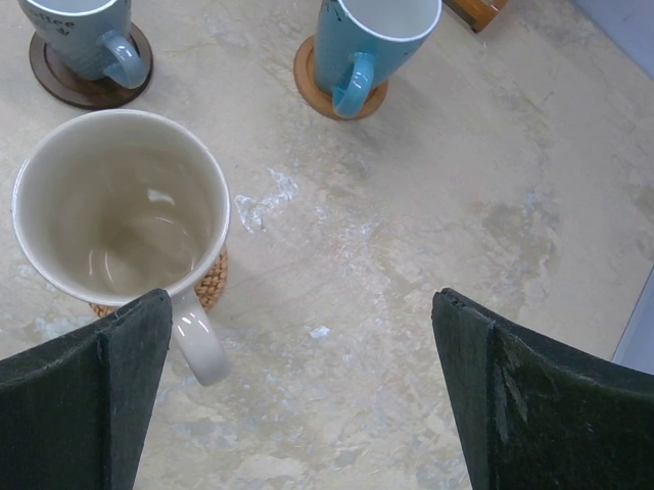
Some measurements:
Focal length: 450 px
Compare the surface at (282,324) with the surface at (567,428): which one is closer to the camera?
1: the surface at (567,428)
2: the surface at (282,324)

1

Tell me the distance from the camera to the surface at (171,358).
1: 31.6cm
2: 21.4cm
3: 46.7cm
4: 14.5cm

1

Depth estimate for the surface at (547,363), please.
1: 8.4cm
2: 13.5cm
3: 34.6cm
4: 21.6cm

1

Depth-wise, how much farther is the surface at (236,229) than the surface at (147,143)?
1: 27.9cm
2: 13.4cm

2

What's the depth of the surface at (523,261) in this frame?
1: 29.9cm
2: 43.0cm

2

